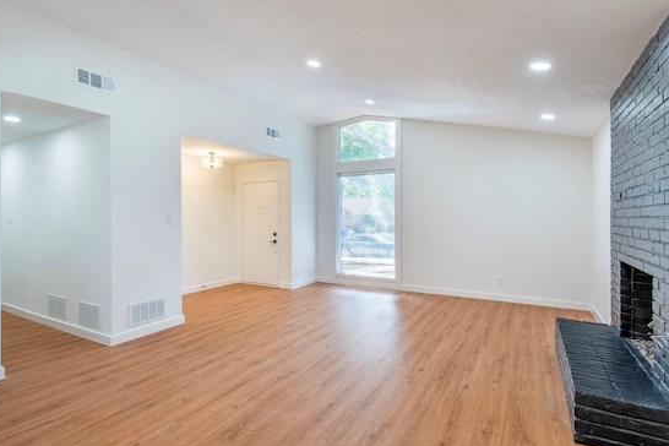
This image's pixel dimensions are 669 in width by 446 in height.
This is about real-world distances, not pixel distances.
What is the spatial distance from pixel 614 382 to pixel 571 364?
0.32 m

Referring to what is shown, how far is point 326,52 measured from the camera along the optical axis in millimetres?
3719

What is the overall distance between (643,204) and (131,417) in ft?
12.5

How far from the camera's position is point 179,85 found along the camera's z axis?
456cm

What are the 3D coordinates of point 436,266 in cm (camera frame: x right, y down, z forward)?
(178, 76, 668)

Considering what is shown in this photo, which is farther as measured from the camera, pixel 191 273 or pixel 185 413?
pixel 191 273

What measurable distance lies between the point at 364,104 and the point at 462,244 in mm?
2858

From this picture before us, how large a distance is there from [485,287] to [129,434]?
5.53 metres

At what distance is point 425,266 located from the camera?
22.2 feet

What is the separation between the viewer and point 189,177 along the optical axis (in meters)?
6.54

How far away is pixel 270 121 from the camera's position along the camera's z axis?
6261mm

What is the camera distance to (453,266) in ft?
21.5

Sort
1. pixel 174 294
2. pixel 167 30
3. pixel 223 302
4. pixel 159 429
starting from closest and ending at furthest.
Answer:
pixel 159 429, pixel 167 30, pixel 174 294, pixel 223 302

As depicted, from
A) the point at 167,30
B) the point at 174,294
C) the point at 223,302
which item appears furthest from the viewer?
the point at 223,302

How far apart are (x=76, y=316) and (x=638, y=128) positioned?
5.59 m

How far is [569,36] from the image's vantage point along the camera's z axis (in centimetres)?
260

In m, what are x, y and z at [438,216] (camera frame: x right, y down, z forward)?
(1.80, -0.12, 6.65)

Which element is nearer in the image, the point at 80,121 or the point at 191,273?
the point at 80,121

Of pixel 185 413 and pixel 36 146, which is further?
pixel 36 146

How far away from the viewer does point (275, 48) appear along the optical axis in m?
3.77

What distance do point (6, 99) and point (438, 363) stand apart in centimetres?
458

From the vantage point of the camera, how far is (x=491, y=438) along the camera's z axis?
235 cm

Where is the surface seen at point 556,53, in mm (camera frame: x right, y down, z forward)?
(1659, -1272, 2892)
